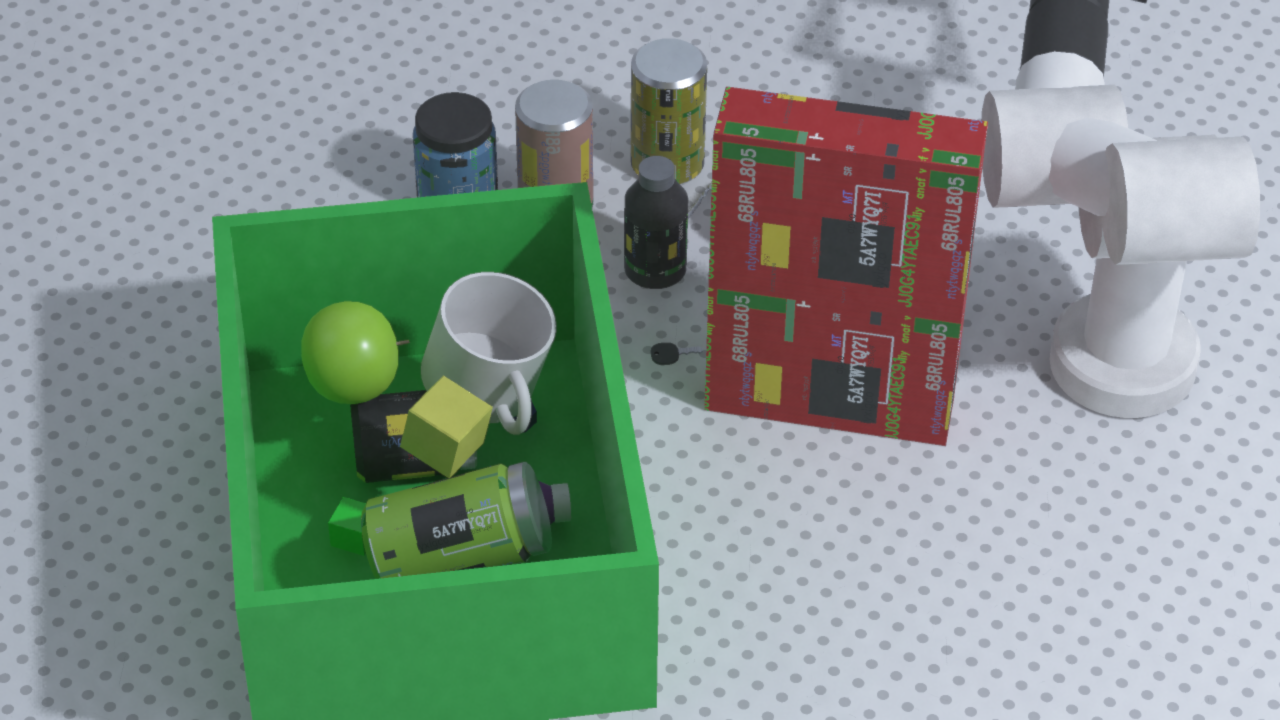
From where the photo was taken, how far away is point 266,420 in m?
2.418

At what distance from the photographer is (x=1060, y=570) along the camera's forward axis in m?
2.318

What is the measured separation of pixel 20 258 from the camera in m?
2.550

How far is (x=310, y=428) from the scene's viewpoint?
7.914 ft

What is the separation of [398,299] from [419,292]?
0.018 m

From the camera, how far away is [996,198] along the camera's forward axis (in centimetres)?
232.6

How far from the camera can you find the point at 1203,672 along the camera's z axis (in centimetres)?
225.0

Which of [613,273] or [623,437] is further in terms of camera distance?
[613,273]

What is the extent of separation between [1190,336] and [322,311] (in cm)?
71.7

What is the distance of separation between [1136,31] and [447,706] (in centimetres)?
101.1

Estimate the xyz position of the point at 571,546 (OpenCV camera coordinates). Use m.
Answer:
(-0.054, 0.147, 2.328)

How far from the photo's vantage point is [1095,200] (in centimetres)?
226.8

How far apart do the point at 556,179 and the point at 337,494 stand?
0.354m

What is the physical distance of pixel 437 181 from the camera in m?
2.545

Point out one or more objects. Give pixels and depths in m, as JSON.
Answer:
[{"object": "bottle", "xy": [655, 226], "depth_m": 2.474}, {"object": "cube", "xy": [446, 426], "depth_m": 2.216}]

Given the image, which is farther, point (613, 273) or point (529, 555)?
point (613, 273)

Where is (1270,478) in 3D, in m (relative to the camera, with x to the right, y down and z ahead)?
(0.509, 0.096, 2.385)

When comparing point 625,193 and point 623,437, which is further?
point 625,193
